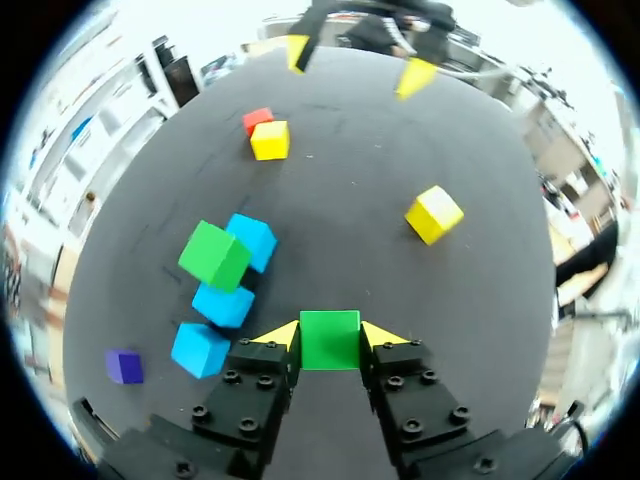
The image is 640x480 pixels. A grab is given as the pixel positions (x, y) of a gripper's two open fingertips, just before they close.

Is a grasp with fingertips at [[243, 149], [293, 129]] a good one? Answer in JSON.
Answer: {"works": true}

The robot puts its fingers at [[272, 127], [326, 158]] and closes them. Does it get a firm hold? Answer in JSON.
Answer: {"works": false, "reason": "finger_hits_object"}

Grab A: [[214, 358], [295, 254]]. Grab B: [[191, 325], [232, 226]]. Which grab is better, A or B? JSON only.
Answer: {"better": "B", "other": "slips"}

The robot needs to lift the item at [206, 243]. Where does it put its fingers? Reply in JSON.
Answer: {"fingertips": [[210, 340], [228, 219]]}

